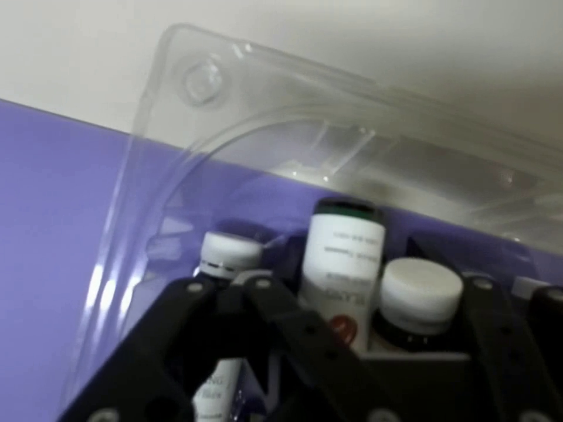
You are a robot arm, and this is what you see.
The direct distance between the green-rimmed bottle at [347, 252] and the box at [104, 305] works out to 3.8 inches.
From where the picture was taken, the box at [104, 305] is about 6.7 inches away.
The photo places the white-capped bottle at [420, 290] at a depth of 5.0 inches.
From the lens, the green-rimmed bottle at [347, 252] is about 5.9 inches away.
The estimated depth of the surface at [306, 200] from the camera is 6.9 inches.
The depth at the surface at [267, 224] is 6.8 inches.
